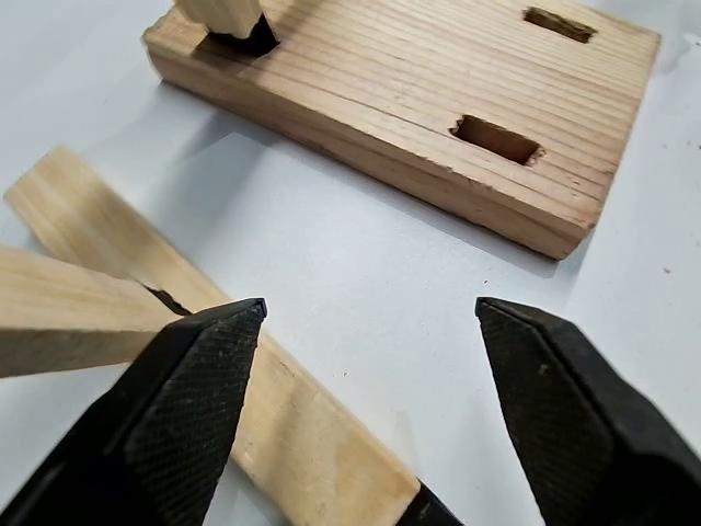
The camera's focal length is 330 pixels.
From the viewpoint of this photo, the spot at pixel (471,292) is 152 mm away.
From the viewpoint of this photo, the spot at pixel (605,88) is 168 mm away.
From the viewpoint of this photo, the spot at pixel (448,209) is 165 mm away.
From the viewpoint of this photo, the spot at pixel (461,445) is 129 mm away.
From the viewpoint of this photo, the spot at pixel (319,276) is 157 mm away.
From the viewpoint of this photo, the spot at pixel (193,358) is 62 mm away.
